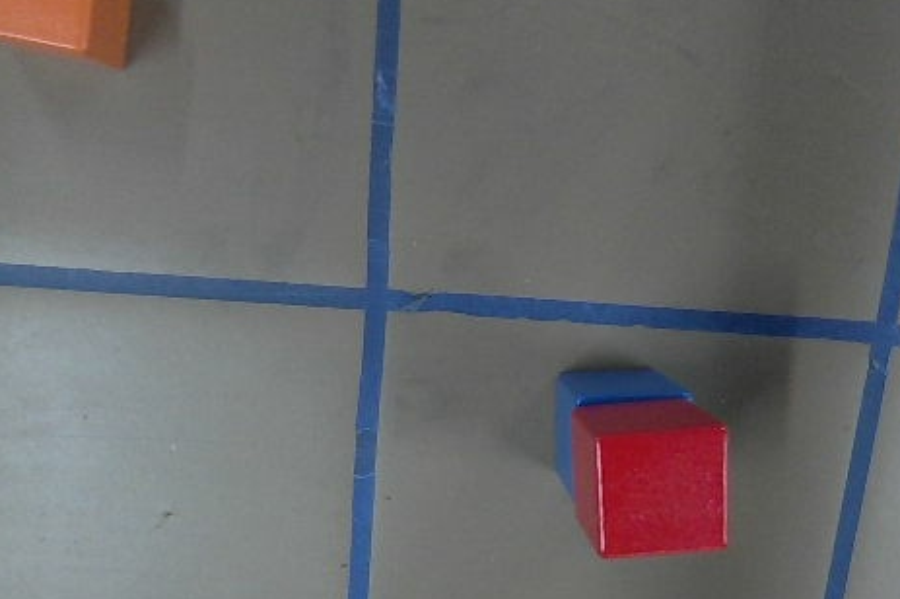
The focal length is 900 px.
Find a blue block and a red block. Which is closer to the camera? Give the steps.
Blue block: at (582, 387), depth: about 39.2 cm
Red block: at (652, 459), depth: about 33.5 cm
Compare the depths: 33.5 < 39.2
Closer to the camera: red block
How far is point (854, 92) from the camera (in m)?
0.39
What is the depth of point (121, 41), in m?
0.37
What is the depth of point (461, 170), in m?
0.40
